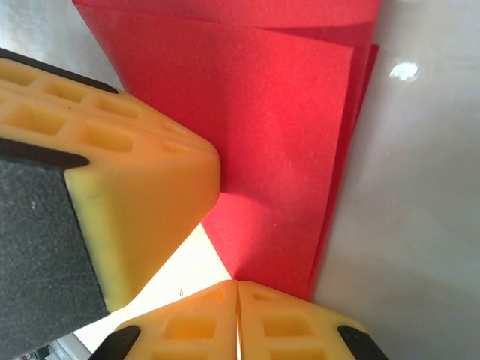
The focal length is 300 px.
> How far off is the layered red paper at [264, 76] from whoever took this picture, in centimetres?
6.4 centimeters
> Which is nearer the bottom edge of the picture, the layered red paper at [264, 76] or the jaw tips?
The jaw tips
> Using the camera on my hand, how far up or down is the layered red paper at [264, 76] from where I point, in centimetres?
Up by 6.5 centimeters
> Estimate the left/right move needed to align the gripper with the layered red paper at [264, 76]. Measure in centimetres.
Right by 0.5 centimeters
